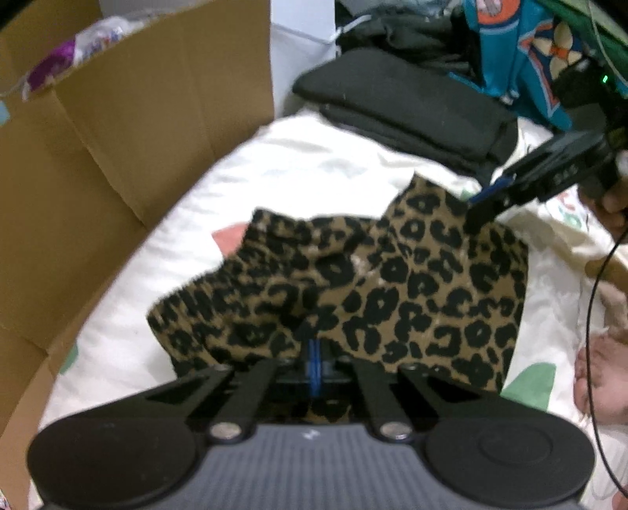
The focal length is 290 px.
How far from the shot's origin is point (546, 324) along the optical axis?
0.676 ft

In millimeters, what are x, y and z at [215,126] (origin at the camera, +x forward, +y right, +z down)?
(272, -108, -164)

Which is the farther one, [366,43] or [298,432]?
[366,43]

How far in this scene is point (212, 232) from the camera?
27.1 cm

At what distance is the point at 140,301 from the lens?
0.796 feet

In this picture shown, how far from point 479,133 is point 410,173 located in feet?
0.427

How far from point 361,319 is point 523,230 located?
20.2 centimetres

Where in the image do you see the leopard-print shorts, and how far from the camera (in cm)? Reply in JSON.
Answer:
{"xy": [353, 290], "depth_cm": 20.6}

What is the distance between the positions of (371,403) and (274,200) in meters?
0.242

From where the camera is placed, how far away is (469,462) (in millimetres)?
45

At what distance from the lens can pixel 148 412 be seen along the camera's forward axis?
2.39 inches

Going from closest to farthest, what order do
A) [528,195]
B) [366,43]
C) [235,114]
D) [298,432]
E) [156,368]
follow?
1. [298,432]
2. [528,195]
3. [156,368]
4. [235,114]
5. [366,43]

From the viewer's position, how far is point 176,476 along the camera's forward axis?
4.1 centimetres

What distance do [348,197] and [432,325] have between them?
0.143 metres

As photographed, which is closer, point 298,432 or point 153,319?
point 298,432

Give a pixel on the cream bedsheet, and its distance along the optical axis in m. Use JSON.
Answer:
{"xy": [314, 165], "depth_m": 0.292}

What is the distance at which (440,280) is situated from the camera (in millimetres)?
216

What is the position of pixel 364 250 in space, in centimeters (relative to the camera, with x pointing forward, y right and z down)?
(22.4, 3.9, -2.2)

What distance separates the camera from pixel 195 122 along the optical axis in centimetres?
24.5

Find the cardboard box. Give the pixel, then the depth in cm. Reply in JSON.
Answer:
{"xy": [137, 130], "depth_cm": 19.5}
